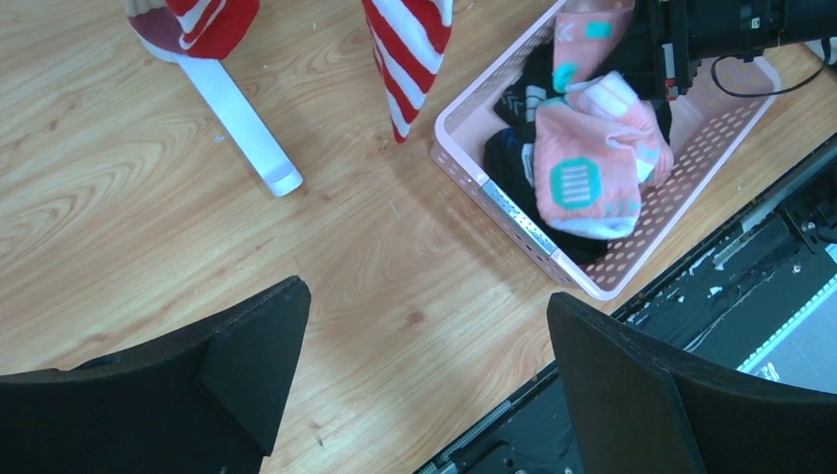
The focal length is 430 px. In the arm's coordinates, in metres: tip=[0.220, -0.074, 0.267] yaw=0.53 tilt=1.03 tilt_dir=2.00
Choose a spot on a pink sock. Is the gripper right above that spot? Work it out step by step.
Pink sock: pixel (585, 165)
Spot straight below the gripper: (384, 300)
Offset right in the picture ≈ 0.179 m
Offset up in the picture ≈ 0.127 m
Picture right, in the arm's axes = (cos(yaw), sin(yaw)) = (cos(0.53), sin(0.53)) = (0.863, 0.506)
Picture up, in the arm's axes = (-sin(yaw), cos(yaw)) = (-0.506, 0.863)
Move = offset right × picture right + offset up × picture up = 0.179 × (0.863, 0.506) + 0.127 × (-0.506, 0.863) = (0.090, 0.200) m
Goal = tip + move = (0.220, -0.074) + (0.090, 0.200) = (0.310, 0.126) m
Distance to move = √(0.090² + 0.200²) = 0.219 m
Lined up (within 0.02 m)? 0.219 ≥ 0.02, so no
